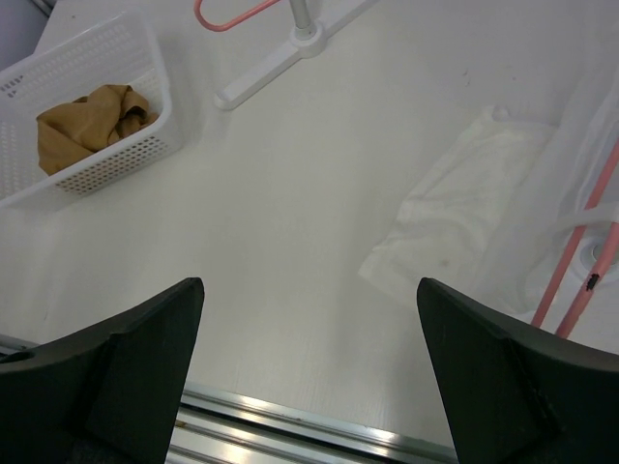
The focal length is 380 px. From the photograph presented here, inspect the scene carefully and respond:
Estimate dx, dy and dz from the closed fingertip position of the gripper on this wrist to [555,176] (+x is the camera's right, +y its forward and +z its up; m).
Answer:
(0.222, 0.192, 0.074)

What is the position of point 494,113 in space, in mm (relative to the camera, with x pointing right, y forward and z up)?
(250, 518, 169)

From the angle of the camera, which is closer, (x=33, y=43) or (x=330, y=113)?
(x=330, y=113)

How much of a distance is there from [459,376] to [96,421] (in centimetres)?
9.2

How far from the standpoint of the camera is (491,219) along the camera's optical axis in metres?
0.479

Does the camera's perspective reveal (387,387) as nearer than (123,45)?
Yes

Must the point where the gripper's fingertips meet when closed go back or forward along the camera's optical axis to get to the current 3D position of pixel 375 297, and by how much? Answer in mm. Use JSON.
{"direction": "forward", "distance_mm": 338}

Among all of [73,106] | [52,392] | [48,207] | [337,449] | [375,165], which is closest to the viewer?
[52,392]

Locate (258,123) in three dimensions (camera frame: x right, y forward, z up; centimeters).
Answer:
(-8.8, 61.0, 18.2)

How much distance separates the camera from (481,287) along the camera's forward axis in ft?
1.478

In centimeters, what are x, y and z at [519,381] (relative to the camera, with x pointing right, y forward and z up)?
(4.2, 7.7, -3.0)

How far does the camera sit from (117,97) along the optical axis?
0.600m

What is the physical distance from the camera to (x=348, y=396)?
1.506ft

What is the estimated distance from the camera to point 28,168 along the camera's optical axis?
0.668m

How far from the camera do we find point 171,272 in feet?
1.856

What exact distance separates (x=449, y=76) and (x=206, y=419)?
58.8 cm

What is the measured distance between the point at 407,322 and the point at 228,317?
0.241m

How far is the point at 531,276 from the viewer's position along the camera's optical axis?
1.380 feet

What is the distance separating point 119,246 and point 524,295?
0.578 m

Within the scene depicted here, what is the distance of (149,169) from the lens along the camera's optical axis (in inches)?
24.94

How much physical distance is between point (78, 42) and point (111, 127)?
0.193 m

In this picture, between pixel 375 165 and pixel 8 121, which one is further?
pixel 8 121

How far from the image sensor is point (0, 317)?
61.5cm

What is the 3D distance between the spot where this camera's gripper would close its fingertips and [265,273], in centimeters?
38.9

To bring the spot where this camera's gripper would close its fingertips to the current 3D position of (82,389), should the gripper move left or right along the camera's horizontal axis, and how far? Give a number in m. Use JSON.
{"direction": "left", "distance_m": 0.043}

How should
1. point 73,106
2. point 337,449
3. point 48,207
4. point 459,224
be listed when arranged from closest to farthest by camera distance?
point 337,449 < point 459,224 < point 73,106 < point 48,207

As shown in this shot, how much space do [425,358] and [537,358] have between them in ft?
1.345
